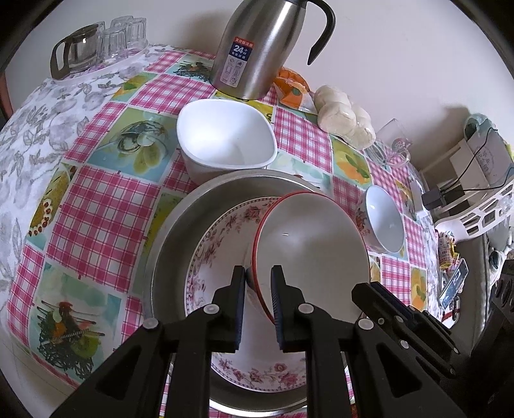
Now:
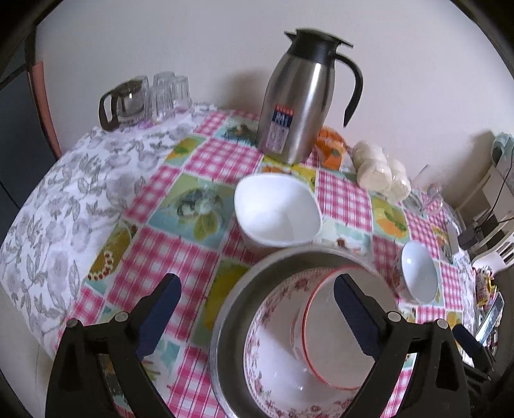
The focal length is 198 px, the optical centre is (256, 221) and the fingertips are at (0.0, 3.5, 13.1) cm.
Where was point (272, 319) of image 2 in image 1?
[218, 256]
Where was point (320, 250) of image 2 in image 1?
[273, 175]
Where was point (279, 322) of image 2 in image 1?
[227, 261]
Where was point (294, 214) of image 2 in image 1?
[246, 142]
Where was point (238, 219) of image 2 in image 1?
[181, 145]
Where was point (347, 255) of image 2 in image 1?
[305, 186]
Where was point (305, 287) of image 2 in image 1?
[257, 218]
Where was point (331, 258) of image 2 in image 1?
[287, 185]
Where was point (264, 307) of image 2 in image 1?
[206, 240]
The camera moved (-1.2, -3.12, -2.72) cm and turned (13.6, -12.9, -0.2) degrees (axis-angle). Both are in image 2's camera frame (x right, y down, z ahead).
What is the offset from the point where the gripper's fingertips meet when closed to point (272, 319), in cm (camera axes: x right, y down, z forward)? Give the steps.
Match in image 1: (218, 256)
Lens distortion: too large to triangulate
Estimated depth ≈ 17.9 cm
Right of the camera ≈ 1.6 cm
Down from the camera ≈ 9.8 cm
Offset = (right, down, depth) - fingertips = (1.6, 9.8, 17.9) - (0.0, 3.5, 13.1) = (1.6, 6.3, 4.8) cm
Between the fingers? no
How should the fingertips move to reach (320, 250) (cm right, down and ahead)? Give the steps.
Match in image 1: (273, 175)
Lens distortion: too large to triangulate
Estimated depth ≈ 21.2 cm
Right of the camera ≈ 7.3 cm
Down from the camera ≈ 3.3 cm
Offset = (right, down, depth) - fingertips = (7.3, 3.3, 21.2) - (0.0, 3.5, 13.1) = (7.3, -0.2, 8.1) cm
Between the fingers? no
